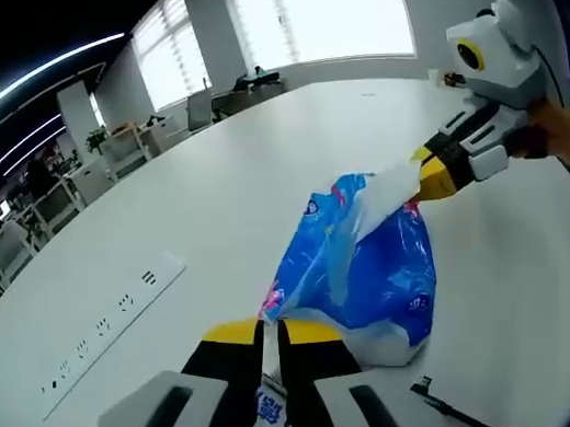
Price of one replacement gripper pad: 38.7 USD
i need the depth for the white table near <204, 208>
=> 34.0 cm
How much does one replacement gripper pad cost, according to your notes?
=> One replacement gripper pad costs 38.7 USD.
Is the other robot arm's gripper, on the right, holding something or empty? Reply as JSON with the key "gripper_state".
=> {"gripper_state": "holding something"}
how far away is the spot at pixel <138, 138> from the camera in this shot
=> 231.4 cm
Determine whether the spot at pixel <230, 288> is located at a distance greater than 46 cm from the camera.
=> no
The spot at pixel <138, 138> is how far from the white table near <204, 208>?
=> 273.3 cm
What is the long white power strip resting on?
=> The power strip is resting on the white table.
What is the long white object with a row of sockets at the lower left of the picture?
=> It is a power strip.
